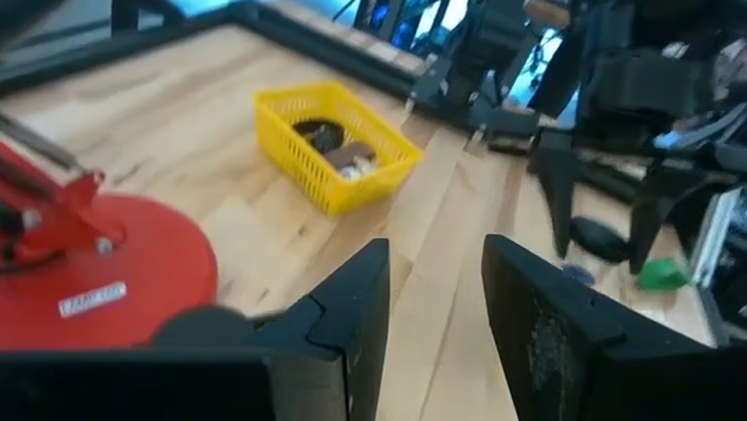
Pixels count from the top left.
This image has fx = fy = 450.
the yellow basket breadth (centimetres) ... 15.8
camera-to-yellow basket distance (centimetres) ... 48.9
